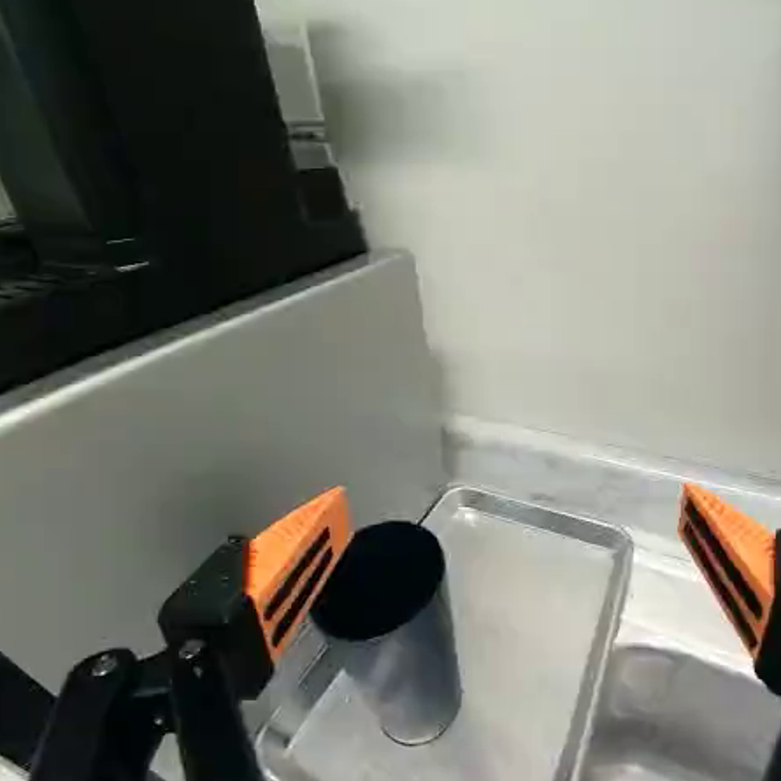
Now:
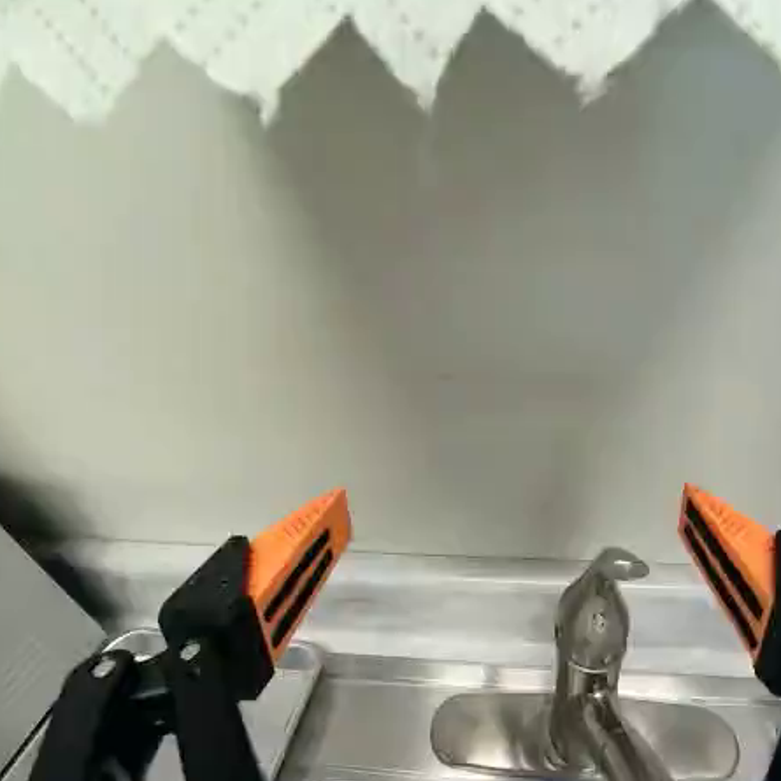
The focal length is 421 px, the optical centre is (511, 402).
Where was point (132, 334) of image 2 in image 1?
[586, 228]
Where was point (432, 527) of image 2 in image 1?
[766, 444]
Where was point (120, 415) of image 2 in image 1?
[533, 299]
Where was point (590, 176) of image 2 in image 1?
out of view
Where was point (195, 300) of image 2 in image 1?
[661, 200]
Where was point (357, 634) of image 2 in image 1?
[650, 534]
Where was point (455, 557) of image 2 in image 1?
[773, 480]
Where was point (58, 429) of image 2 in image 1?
[473, 307]
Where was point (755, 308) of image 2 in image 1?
out of view
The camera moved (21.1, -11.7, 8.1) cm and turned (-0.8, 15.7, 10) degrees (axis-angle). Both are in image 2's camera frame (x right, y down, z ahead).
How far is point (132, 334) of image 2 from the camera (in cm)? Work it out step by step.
Same point in image 1: (586, 228)
Lens distortion: small
With the camera's turn undone = (586, 228) rotated by (0.8, -15.7, -10) degrees = (438, 221)
Shift in x = 438 - 132 = 306 px
Pixels from centre = 438 - 511 = -73 px
Depth = (focal length * move right - pixels from centre * move ahead) / shift = (421 * 21.1 - (-73) * 8.1) / 306 = (8883.1 - (-591.3)) / 306 = 9474.4 / 306 = 31.0 cm
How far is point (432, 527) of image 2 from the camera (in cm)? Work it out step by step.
Same point in image 1: (766, 444)
Lens distortion: small
With the camera's turn undone = (766, 444) rotated by (0.8, -15.7, -10) degrees = (631, 403)
Shift in x = 631 - 432 = 199 px
Pixels from centre = 631 - 511 = 120 px
Depth = (focal length * move right - pixels from centre * move ahead) / shift = (421 * 21.1 - 120 * 8.1) / 199 = (8883.1 - 972) / 199 = 7911.1 / 199 = 39.8 cm
